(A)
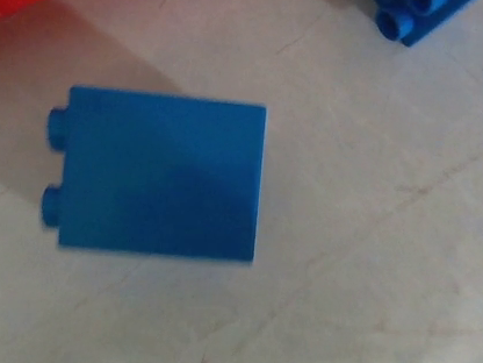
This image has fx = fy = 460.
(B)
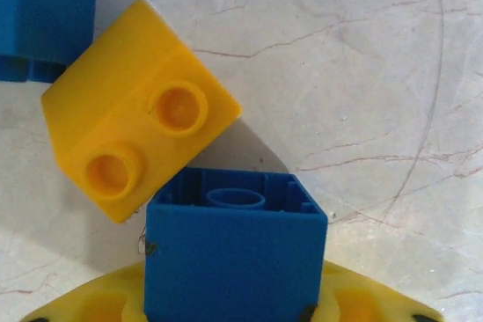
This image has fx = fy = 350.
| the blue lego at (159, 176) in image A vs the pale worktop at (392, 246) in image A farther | pale worktop |
